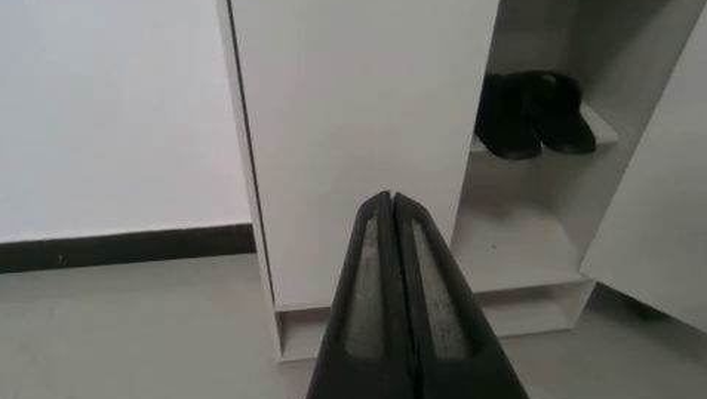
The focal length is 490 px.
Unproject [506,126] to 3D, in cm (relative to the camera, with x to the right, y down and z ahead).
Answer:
(20.8, -9.8, 66.2)

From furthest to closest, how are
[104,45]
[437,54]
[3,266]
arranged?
[3,266], [104,45], [437,54]

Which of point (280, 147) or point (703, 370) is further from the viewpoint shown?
point (703, 370)

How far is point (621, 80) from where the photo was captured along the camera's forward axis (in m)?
0.672

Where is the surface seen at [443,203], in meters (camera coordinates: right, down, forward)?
(0.117, 0.007, 0.626)

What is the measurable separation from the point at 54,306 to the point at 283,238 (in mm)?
533

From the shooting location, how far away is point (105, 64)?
2.344ft

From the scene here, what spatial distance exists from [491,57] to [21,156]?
0.782 metres

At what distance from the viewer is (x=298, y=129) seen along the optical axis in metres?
0.523

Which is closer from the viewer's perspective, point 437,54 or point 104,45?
point 437,54

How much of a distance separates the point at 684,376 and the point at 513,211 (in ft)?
1.316

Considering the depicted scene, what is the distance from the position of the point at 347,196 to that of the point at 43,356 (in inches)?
24.00

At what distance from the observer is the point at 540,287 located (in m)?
0.881

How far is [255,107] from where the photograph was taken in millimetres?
498

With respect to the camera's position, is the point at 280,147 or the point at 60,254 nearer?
the point at 280,147

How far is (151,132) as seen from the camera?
79.1 centimetres

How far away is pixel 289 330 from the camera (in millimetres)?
777

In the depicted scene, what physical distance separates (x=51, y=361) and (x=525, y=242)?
0.822 meters

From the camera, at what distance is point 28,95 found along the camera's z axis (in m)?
0.723

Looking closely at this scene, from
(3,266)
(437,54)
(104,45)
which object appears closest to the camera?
(437,54)

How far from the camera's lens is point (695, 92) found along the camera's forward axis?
0.573 metres

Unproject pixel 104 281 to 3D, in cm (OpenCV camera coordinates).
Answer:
(-47.0, 15.5, 89.3)

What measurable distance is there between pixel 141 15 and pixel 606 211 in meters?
0.721
